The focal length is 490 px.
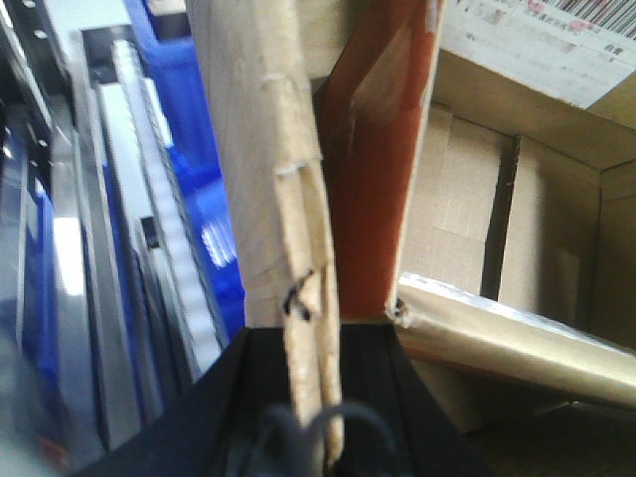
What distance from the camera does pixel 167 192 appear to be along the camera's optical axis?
22.82 inches

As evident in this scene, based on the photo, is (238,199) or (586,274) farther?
(586,274)

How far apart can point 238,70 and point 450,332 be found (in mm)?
86

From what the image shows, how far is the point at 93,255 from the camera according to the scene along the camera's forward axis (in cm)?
48.6

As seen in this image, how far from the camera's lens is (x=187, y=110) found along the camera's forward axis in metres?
0.681

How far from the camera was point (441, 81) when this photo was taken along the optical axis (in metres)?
0.319

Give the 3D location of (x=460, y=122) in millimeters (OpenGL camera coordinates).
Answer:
(106, 64, -337)

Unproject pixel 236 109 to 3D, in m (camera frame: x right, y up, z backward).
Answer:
(-0.017, 0.025, -0.116)

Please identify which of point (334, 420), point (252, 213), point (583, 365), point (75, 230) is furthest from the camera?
point (75, 230)

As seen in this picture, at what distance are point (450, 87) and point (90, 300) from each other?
356 millimetres

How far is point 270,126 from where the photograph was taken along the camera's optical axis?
0.277 ft

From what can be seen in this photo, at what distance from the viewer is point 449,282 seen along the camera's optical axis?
307mm

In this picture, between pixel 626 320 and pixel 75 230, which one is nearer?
pixel 626 320

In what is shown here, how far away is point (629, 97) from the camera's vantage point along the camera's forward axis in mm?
293

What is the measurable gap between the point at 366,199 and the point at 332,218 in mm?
23

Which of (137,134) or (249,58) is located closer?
(249,58)

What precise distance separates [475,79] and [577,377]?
0.674 ft

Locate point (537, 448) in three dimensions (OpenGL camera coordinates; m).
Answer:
(0.126, -0.128, -0.270)

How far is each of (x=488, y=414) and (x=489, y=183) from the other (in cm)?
14.8

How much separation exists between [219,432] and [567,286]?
0.319 m

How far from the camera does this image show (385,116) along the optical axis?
0.434ft

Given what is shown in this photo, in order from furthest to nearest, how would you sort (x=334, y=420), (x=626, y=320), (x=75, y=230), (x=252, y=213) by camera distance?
(x=75, y=230) > (x=626, y=320) > (x=252, y=213) > (x=334, y=420)

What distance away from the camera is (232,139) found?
126 mm
